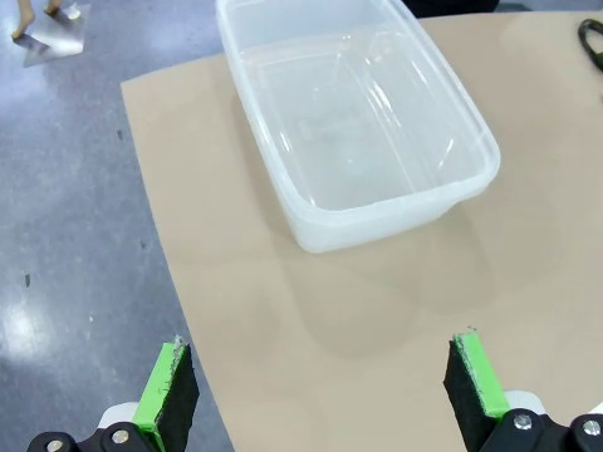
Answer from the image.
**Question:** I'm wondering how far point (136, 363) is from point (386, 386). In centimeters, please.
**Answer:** roughly 104.1 cm

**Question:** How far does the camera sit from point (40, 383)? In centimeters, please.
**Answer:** roughly 117.7 cm

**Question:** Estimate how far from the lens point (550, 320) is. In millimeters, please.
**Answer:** roughly 453 mm

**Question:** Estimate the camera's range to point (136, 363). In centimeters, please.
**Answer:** roughly 124.5 cm

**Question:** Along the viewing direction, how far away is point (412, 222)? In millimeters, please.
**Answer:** roughly 466 mm

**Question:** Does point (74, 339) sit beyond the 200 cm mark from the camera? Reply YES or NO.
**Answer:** NO

